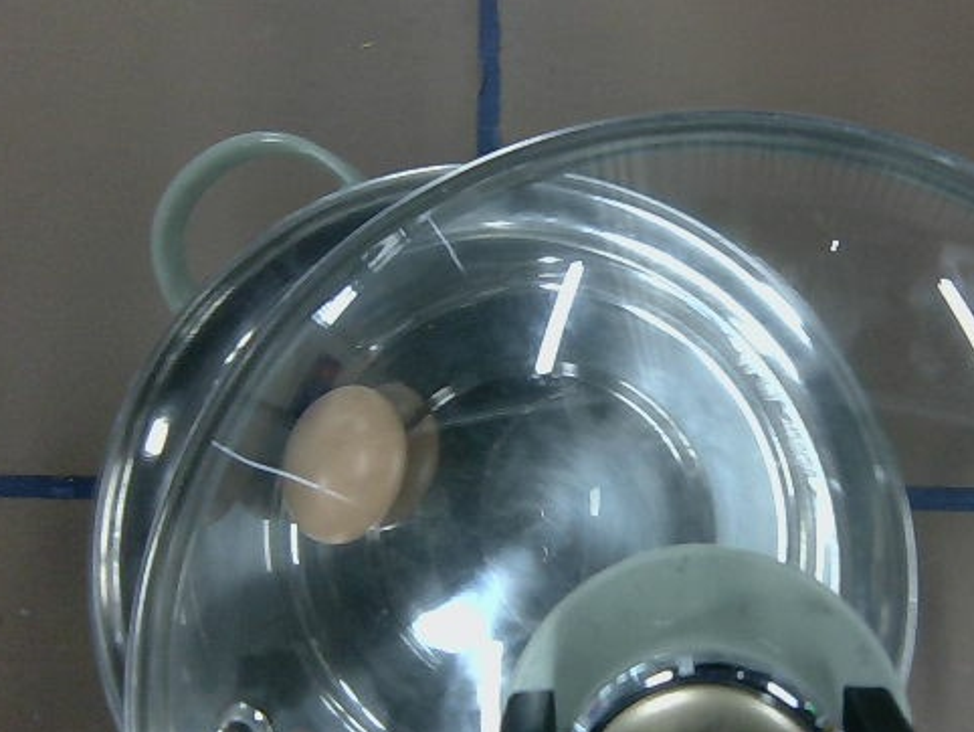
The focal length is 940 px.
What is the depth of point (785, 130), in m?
0.196
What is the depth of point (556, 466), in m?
0.275
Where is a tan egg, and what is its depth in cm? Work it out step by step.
Location: (346, 447)
Endpoints: (345, 387), (345, 542)
Apparent span = 542 − 387 = 155 px
Real span ≈ 4.0 cm
Distance = focal length × real span ÷ apparent span = 940 × 4.0 ÷ 155 = 24.3 cm
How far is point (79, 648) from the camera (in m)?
0.414
